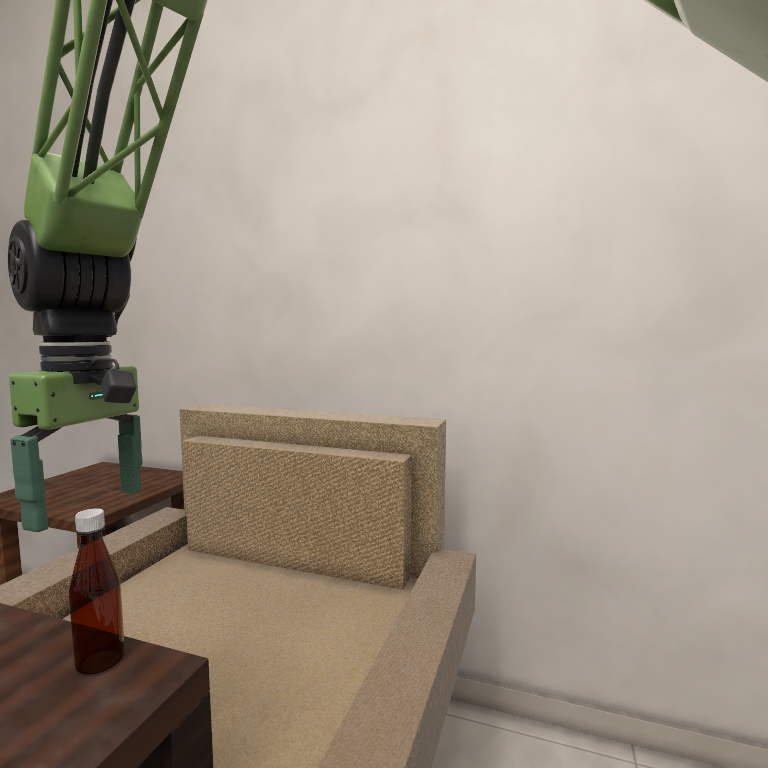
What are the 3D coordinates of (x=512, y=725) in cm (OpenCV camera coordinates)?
(37.1, 98.7, 140.8)

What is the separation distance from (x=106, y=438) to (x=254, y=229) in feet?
3.31

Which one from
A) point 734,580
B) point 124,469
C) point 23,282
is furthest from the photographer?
point 734,580

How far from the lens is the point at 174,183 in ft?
5.40

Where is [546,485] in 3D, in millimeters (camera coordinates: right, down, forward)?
(453, 283, 1359)

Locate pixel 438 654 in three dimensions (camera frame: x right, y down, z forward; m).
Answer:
(0.088, 0.437, 0.786)

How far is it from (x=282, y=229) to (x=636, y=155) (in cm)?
100.2

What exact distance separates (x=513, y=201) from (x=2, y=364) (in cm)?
209.5

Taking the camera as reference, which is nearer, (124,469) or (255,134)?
(124,469)

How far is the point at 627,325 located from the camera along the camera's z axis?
1248mm

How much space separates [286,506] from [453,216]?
0.90 meters

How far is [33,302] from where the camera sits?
457 millimetres

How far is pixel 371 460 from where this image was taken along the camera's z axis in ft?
3.60

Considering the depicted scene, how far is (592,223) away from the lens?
1248 mm

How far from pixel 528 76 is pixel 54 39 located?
1.20 metres

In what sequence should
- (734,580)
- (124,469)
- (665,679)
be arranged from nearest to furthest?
1. (124,469)
2. (734,580)
3. (665,679)

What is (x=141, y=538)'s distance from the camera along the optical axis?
1214 mm

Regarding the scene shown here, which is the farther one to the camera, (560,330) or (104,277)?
(560,330)

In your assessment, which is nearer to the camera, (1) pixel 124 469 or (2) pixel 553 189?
(1) pixel 124 469

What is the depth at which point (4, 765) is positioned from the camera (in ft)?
1.34

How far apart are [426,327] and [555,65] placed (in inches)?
29.03

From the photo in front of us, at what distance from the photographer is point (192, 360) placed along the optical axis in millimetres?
1703

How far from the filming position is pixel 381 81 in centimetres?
138.2
